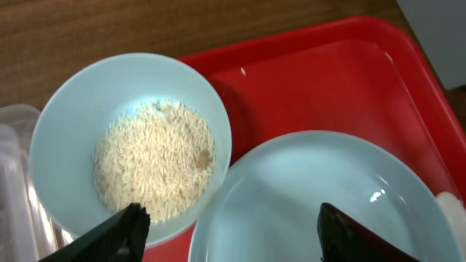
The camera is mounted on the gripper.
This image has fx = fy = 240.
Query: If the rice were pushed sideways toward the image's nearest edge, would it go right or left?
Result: Left
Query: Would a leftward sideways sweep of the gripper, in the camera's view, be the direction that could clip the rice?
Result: Yes
